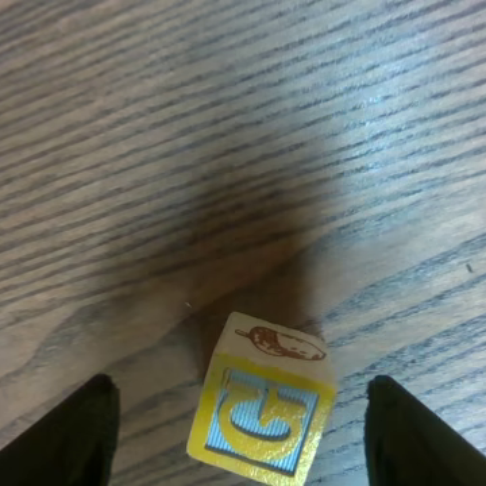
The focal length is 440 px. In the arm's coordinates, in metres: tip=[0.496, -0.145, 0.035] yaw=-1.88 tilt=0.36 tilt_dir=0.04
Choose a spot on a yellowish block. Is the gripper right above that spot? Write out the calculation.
Yellowish block: pixel (269, 390)
Where the gripper would land: (236, 385)
Offset right in the image ≈ 0.008 m
Offset up in the image ≈ -0.001 m
Image right, in the arm's axes = (cos(yaw), sin(yaw)) = (cos(-1.88), sin(-1.88)) = (-0.304, -0.953)
Image up, in the arm's axes = (-sin(yaw), cos(yaw)) = (0.953, -0.304)
Move = offset right × image right + offset up × image up = 0.008 × (-0.304, -0.953) + (-0.001) × (0.953, -0.304) = (-0.003, -0.007) m
Goal = tip + move = (0.496, -0.145) + (-0.003, -0.007) = (0.493, -0.152) m
Length of the move = √((-0.003)² + (-0.007)²) = 0.008 m
Lined up (within 0.02 m)? 0.008 < 0.02, so yes
